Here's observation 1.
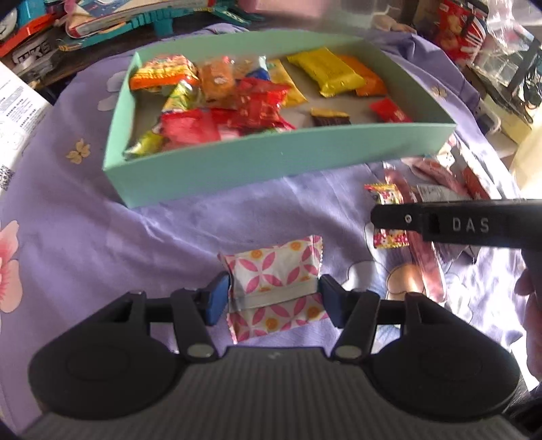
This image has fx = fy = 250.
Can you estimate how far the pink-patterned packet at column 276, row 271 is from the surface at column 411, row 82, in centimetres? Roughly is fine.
34cm
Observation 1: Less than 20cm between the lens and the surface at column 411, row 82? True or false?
false
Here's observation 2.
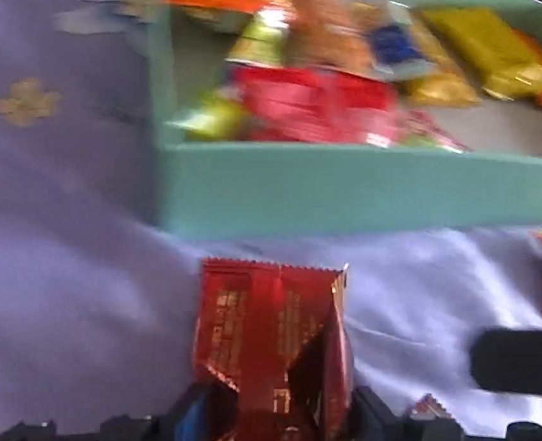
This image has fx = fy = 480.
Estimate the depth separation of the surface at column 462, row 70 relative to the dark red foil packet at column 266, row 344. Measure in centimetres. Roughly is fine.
20cm
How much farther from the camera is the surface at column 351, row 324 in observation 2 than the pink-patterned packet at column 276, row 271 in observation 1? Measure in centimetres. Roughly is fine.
5cm
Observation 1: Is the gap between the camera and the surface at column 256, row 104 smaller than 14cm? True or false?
false
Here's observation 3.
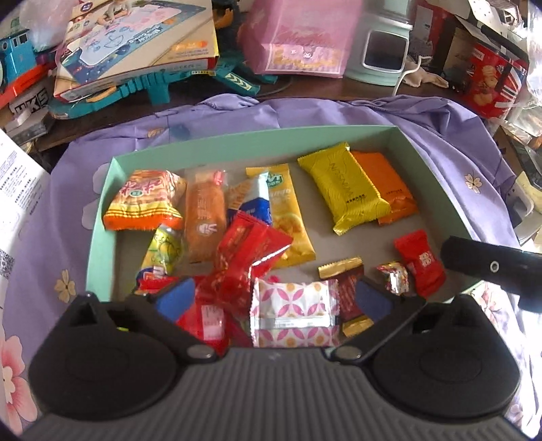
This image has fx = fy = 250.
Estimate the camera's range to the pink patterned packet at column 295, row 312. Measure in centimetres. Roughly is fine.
20cm
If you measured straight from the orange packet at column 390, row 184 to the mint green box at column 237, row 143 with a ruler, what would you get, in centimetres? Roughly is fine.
20cm
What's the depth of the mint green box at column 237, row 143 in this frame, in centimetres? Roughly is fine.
29cm
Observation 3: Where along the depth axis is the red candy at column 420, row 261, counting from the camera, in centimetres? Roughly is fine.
24cm
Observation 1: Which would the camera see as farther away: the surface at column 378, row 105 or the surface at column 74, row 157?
the surface at column 378, row 105
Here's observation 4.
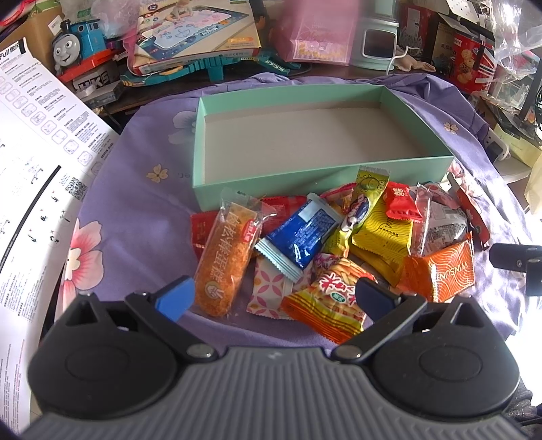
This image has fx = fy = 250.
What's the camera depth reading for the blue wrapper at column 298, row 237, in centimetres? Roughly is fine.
26cm
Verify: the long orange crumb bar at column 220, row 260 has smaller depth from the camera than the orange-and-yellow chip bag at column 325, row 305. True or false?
false
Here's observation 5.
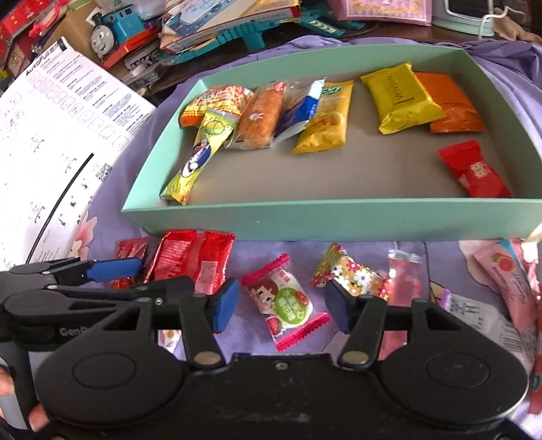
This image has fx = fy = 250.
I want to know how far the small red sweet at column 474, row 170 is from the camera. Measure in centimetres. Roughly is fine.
16cm
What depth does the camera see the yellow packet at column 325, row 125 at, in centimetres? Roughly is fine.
24cm
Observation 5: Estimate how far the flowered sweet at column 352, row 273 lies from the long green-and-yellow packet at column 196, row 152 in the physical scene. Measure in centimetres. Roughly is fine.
20cm
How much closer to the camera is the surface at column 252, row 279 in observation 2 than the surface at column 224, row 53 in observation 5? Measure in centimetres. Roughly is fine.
33cm
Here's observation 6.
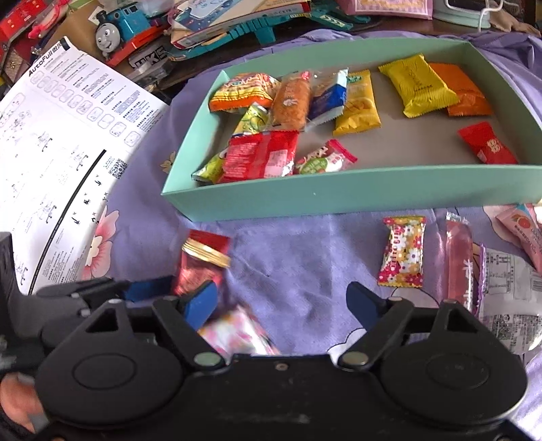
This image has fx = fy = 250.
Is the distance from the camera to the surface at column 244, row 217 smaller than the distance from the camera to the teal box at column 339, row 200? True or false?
false
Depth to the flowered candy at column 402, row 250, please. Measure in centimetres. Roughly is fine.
18cm
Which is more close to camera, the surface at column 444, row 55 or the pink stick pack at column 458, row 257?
the pink stick pack at column 458, row 257
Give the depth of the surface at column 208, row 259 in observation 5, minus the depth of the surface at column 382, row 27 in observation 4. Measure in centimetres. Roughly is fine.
-33cm
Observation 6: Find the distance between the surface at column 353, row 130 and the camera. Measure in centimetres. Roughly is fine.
25cm
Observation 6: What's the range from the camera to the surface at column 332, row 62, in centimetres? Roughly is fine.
30cm
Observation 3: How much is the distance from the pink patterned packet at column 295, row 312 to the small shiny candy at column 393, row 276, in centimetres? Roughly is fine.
11cm
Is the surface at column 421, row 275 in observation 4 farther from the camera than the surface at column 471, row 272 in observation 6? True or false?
true
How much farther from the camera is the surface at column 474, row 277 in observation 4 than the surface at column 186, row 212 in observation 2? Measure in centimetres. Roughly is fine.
4cm
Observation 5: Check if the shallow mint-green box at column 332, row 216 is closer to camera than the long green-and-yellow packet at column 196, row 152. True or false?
true
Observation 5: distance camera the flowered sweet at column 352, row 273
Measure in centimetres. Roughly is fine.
17cm
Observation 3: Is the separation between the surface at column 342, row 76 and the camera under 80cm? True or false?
true
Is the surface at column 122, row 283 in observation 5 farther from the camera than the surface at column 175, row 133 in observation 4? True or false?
false
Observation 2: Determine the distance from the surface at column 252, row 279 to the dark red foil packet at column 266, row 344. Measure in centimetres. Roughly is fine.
2cm
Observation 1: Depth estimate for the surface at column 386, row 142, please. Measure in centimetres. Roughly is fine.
24cm
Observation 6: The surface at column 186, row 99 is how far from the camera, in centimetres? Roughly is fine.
45cm
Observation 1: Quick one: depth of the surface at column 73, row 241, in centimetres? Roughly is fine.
18cm
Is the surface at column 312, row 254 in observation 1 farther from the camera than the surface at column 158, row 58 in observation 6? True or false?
false
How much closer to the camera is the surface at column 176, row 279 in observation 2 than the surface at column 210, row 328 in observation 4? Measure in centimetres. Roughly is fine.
3cm
